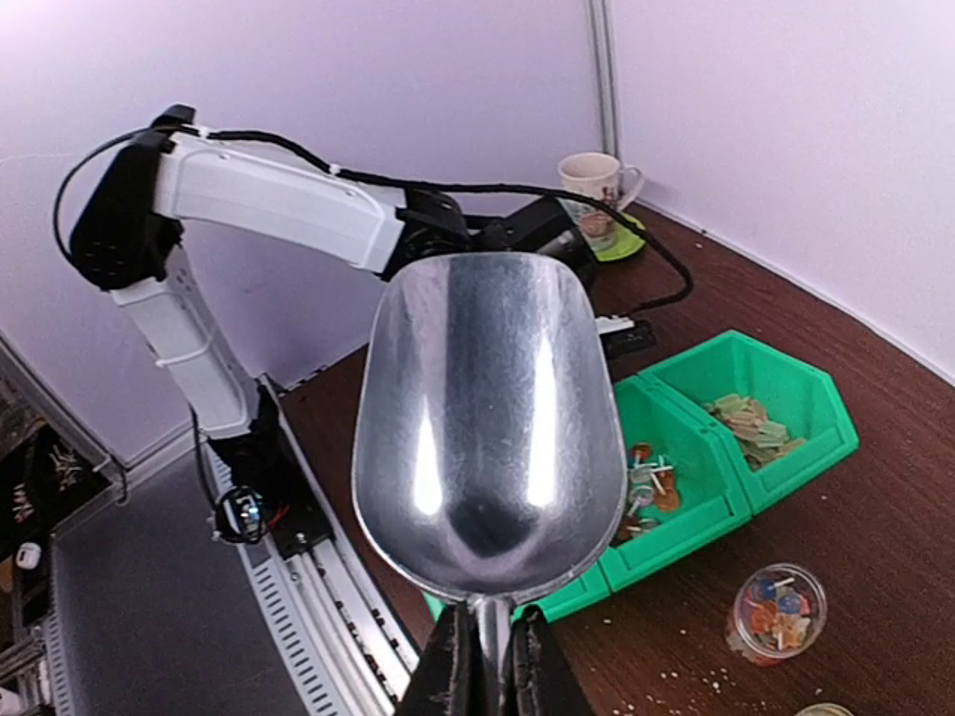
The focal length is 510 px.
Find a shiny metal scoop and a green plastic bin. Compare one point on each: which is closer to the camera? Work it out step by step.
Shiny metal scoop: pixel (488, 469), depth ≈ 11.4 cm
Green plastic bin: pixel (727, 364), depth ≈ 48.7 cm
Comparison: 11.4 < 48.7
Closer to the camera: shiny metal scoop
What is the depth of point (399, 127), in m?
0.655
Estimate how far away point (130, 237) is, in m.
0.287
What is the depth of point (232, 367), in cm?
43.8
